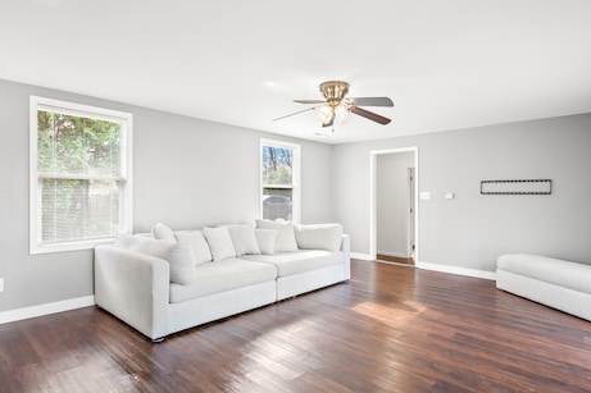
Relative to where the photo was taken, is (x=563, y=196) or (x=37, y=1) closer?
(x=37, y=1)

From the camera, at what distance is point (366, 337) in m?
3.15

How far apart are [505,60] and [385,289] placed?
306 cm

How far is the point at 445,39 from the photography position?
2567 millimetres

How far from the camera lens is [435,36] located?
253 cm

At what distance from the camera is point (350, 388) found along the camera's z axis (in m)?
2.31

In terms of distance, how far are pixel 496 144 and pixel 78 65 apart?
5626 millimetres

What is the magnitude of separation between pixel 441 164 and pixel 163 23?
16.7ft

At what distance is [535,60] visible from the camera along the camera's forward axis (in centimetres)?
303

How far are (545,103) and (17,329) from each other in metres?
6.18

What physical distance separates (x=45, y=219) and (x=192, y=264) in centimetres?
176

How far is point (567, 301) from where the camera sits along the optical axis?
395cm

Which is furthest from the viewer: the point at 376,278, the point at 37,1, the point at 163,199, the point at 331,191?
the point at 331,191

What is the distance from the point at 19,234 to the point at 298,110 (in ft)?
11.1

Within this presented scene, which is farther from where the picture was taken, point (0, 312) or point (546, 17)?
point (0, 312)

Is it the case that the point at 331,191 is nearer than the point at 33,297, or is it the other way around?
the point at 33,297

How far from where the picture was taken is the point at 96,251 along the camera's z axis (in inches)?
146

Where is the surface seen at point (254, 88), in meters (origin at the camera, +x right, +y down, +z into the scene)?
(-0.45, -1.14, 3.63)

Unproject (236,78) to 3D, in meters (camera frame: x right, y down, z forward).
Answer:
(-0.58, -1.15, 3.31)

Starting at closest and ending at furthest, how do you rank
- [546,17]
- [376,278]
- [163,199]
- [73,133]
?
[546,17]
[73,133]
[163,199]
[376,278]

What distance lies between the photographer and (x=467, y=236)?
19.0 feet

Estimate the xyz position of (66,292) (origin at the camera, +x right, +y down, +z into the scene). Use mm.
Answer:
(-2500, 1042, 3589)

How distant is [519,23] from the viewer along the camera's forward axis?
237cm
